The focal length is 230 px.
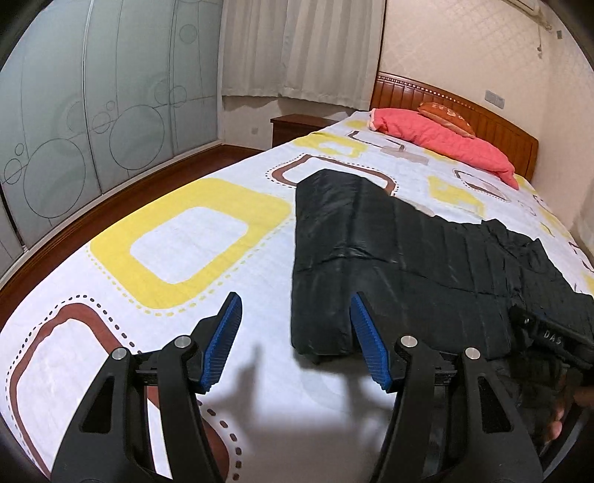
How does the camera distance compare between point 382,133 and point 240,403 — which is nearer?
point 240,403

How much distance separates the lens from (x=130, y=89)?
0.993 metres

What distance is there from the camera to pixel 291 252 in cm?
25.4

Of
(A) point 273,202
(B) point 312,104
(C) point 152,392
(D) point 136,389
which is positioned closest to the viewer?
(D) point 136,389

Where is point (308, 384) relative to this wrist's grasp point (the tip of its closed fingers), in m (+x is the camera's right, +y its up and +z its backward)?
(0.009, -0.070, -0.013)

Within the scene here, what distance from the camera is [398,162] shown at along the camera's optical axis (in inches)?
24.35

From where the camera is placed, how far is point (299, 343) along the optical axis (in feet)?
0.451

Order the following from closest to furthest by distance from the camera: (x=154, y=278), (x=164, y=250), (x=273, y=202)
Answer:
(x=154, y=278), (x=164, y=250), (x=273, y=202)

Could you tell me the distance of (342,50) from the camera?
1184mm

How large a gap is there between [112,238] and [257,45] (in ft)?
6.410

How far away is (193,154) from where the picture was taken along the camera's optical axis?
1.840 metres

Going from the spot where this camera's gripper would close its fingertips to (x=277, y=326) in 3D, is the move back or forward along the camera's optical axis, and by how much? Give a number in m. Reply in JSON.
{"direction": "forward", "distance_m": 0.050}

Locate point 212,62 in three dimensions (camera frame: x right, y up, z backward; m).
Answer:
(-0.772, 1.634, -1.525)

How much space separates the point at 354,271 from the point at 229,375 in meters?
0.118

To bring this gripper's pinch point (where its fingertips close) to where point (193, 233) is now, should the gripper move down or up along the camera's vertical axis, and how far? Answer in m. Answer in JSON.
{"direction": "up", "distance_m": 0.044}

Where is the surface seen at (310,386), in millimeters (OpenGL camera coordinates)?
(10, -106, -142)

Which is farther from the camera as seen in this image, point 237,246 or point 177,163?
point 177,163

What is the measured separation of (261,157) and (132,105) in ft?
4.714

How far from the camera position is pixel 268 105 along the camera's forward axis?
1713mm

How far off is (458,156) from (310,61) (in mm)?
1187

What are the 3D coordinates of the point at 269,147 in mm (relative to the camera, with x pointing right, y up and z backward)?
(-246, 850, -1952)

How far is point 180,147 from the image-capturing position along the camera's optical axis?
168.7 cm

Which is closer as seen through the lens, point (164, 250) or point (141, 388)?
point (141, 388)

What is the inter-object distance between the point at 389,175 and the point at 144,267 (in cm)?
52.5

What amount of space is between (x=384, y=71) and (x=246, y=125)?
1.316 metres

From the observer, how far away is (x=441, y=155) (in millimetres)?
881

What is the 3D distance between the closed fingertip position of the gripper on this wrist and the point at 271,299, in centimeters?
7.7
